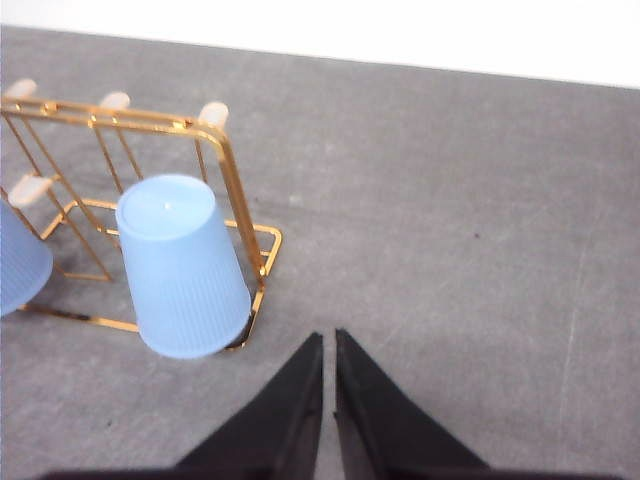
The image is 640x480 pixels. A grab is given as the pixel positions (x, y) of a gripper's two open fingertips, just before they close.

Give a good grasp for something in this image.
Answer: [[111, 278], [242, 221]]

